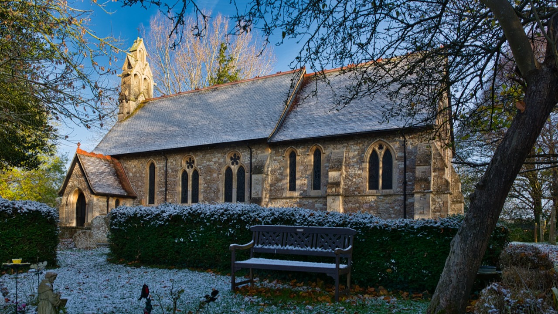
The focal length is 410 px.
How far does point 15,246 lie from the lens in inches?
413

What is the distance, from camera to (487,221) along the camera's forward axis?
16.2 ft

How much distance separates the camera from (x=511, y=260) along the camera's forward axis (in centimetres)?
786

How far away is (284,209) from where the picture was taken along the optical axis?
9.99m

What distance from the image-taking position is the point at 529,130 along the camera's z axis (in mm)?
4855

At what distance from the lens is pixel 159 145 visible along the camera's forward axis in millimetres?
23203

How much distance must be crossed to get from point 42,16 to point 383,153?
529 inches

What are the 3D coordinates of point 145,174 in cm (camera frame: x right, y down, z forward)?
(-780, 102, 2389)

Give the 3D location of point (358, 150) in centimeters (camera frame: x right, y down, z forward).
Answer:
(353, -27, 1805)

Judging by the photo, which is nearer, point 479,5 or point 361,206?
point 479,5

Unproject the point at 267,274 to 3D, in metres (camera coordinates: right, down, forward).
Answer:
(-0.26, 2.73, 9.51)

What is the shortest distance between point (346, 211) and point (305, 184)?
7.75 feet

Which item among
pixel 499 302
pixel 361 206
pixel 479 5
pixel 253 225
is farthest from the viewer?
pixel 361 206

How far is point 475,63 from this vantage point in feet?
23.5

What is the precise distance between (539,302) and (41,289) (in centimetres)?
544

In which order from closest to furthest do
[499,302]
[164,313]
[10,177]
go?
[499,302] → [164,313] → [10,177]

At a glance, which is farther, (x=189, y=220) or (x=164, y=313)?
(x=189, y=220)

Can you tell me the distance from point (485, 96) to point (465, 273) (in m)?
5.44

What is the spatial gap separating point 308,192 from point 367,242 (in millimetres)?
10543

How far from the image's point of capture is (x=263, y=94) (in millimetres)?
23734

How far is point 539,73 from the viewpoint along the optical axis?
4973 mm

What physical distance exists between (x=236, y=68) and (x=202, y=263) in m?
27.3
